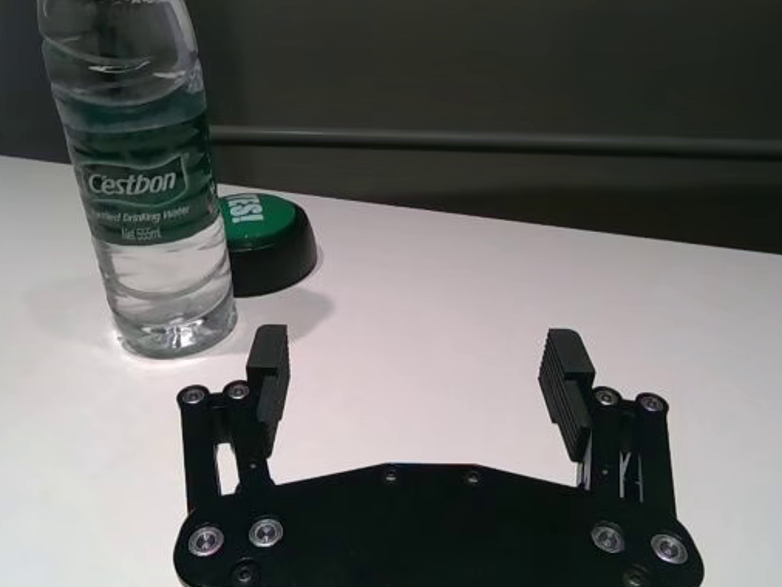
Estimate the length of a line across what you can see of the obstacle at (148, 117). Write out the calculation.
Real size ≈ 5.9 cm
Endpoints: (65, 135), (206, 106)
Size in pixels = sqrt((206 - 65)^2 + (135 - 106)^2) = 144 px
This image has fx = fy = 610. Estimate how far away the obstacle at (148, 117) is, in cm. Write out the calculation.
Depth = focal length * real size / size in pixels = 610 * 5.9 / 144 = 25.0 cm
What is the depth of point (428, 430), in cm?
26.8
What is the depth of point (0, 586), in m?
0.204
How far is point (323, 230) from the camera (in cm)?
43.6
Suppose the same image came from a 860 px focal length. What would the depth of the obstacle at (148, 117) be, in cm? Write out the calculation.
Depth = focal length * real size / size in pixels = 860 * 5.9 / 144 = 35.2 cm
